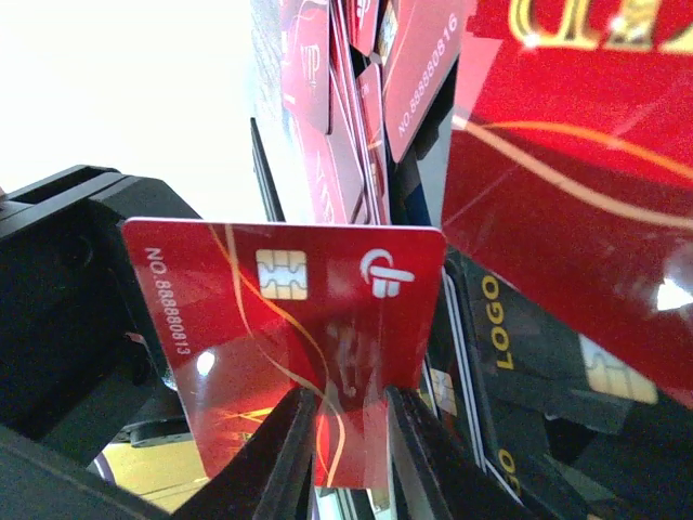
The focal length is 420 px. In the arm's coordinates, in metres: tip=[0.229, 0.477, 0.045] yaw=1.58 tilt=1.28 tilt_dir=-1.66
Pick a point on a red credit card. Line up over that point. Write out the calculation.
Red credit card: at (263, 309)
Going straight down, the gripper lands at: (364, 409)
Error right in the image ≈ 0.002 m
Error up in the image ≈ 0.029 m
Image right, in the arm's axes = (cos(yaw), sin(yaw)) = (cos(1.58), sin(1.58)) = (-0.009, 1.000)
Image up, in the arm's axes = (-sin(yaw), cos(yaw)) = (-1.000, -0.009)
Move = error right · image right + error up · image up = 0.002 · (-0.009, 1.000) + 0.029 · (-1.000, -0.009) = (-0.029, 0.002) m
Goal = tip + move = (0.229, 0.477) + (-0.029, 0.002) = (0.200, 0.479) m
Length of the move = √((-0.029)² + 0.002²) = 0.029 m
Lined up before the move (within 0.02 m)? 0.029 ≥ 0.02, so no
